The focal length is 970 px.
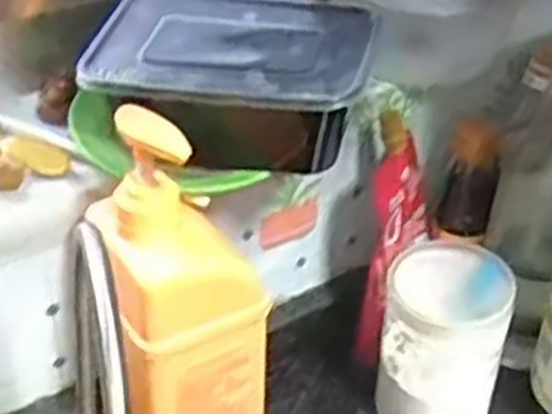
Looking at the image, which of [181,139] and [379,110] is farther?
[379,110]

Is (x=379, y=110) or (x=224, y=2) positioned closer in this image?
(x=224, y=2)

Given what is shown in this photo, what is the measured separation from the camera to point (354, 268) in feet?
2.518

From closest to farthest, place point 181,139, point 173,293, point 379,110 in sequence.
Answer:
point 181,139 → point 173,293 → point 379,110

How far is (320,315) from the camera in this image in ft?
2.475

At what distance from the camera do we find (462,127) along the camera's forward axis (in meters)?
0.708

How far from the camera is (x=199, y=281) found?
53.9 cm

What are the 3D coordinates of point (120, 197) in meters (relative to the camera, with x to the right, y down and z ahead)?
(-0.084, -0.005, 0.518)

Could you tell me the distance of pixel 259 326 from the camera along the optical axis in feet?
1.902

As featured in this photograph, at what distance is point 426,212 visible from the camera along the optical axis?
29.10 inches

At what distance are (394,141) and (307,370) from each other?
194mm

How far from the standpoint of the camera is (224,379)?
56.8 cm

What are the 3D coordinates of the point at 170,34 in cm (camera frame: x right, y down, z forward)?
(-6.4, -10.5, 58.7)

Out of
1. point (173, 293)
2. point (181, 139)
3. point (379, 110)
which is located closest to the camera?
point (181, 139)

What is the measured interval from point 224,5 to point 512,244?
11.57 inches

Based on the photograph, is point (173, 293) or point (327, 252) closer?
point (173, 293)

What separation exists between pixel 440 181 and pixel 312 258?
11.2 cm

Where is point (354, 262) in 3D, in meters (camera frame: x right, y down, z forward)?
(0.062, 0.044, 0.767)

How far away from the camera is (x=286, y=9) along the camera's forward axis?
0.607 m

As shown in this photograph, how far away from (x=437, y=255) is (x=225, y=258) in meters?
0.190

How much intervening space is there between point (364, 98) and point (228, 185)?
0.151 meters

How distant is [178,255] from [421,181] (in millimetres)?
254

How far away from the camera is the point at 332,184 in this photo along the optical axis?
723mm
